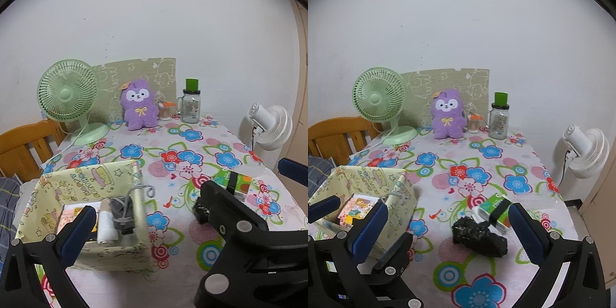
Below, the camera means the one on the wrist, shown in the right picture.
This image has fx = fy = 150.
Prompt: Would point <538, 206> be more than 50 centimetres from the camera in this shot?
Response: Nope

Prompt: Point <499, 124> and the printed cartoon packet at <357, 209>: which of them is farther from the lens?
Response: Point <499, 124>, by depth.

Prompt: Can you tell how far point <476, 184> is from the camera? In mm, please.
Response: Approximately 366 millimetres.

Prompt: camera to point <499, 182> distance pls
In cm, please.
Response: Approximately 36.9 centimetres.

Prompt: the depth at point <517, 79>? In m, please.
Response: Approximately 0.584 metres.

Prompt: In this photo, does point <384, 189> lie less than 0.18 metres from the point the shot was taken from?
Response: Nope

